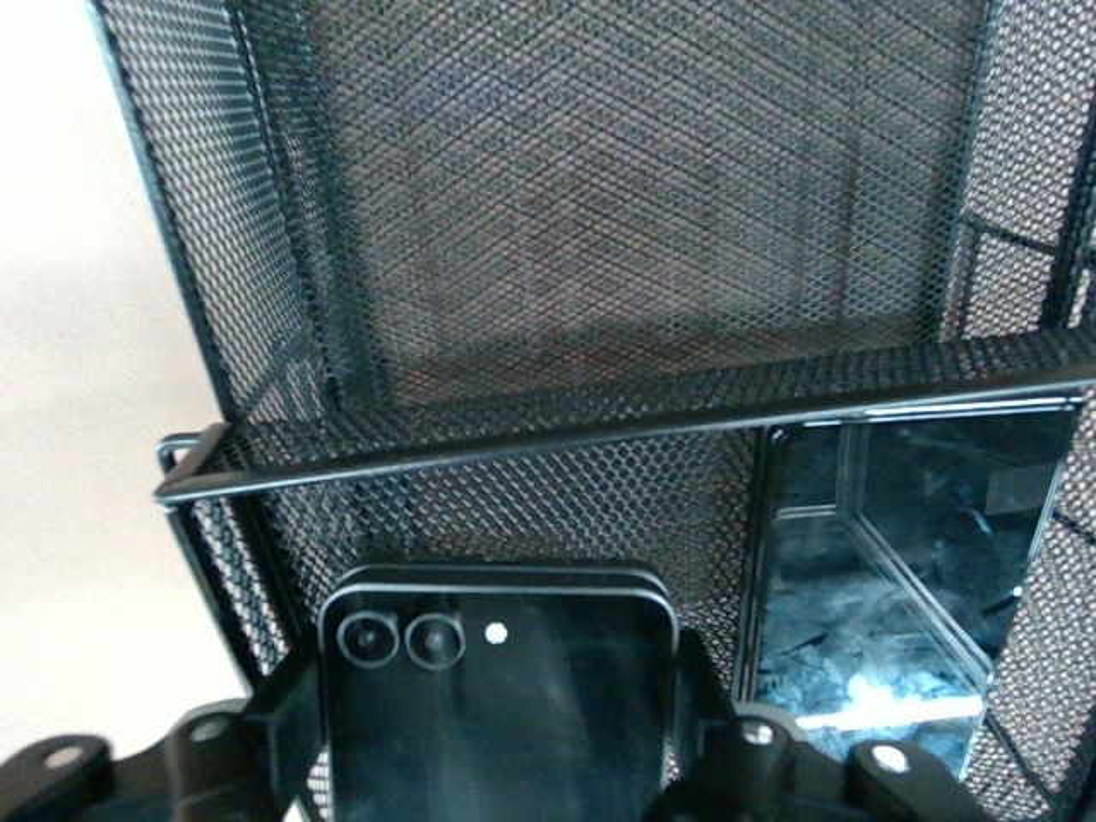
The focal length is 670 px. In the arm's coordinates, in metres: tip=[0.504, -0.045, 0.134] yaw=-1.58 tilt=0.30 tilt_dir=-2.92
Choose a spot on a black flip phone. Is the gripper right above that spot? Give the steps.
Black flip phone: pixel (499, 702)
Going straight down, the gripper lands at: (508, 655)
Offset right in the image ~ -0.003 m
Offset up in the image ~ 0.007 m (measured in the arm's xy plane; from this camera angle, the point appears below the landing spot)
Image right, in the arm's axes = (cos(yaw), sin(yaw)) = (cos(-1.58), sin(-1.58)) = (-0.009, -1.000)
Image up, in the arm's axes = (-sin(yaw), cos(yaw)) = (1.000, -0.009)
Move = offset right * image right + offset up * image up = -0.003 * (-0.009, -1.000) + 0.007 * (1.000, -0.009) = (0.007, 0.003) m
Goal = tip + move = (0.504, -0.045) + (0.007, 0.003) = (0.511, -0.042) m
Length of the move = sqrt(0.007**2 + 0.003**2) = 0.008 m
Lined up (within 0.02 m)? 0.008 < 0.02, so yes
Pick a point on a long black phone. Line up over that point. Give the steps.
Long black phone: pixel (889, 583)
Going straight down, the gripper lands at: (508, 655)
Offset right in the image ~ 0.094 m
Offset up in the image ~ 0.017 m
Image right, in the arm's axes = (cos(yaw), sin(yaw)) = (cos(-1.58), sin(-1.58)) = (-0.009, -1.000)
Image up, in the arm's axes = (-sin(yaw), cos(yaw)) = (1.000, -0.009)
Move = offset right * image right + offset up * image up = 0.094 * (-0.009, -1.000) + 0.017 * (1.000, -0.009) = (0.016, -0.094) m
Goal = tip + move = (0.504, -0.045) + (0.016, -0.094) = (0.520, -0.139) m
Length of the move = sqrt(0.016**2 + (-0.094)**2) = 0.095 m
Lined up before moving (within 0.02 m)? 0.095 >= 0.02, so no
